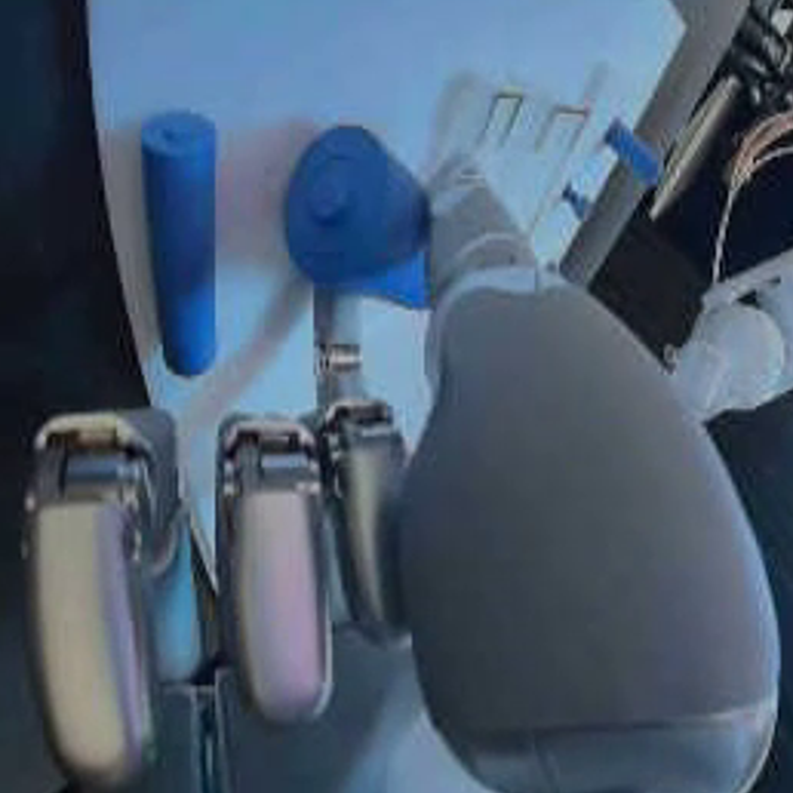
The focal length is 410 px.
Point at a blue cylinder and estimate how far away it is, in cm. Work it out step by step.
Location: (176, 238)
Opposite edges: (179, 112), (179, 373)
Apparent span = 373 - 112 = 261 px
Real span ≈ 4.8 cm
Distance from the camera = focal length * real span / apparent span = 410 * 4.8 / 261 = 7.5 cm
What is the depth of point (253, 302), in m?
0.121
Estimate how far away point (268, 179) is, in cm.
9.9
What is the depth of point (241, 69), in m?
0.075
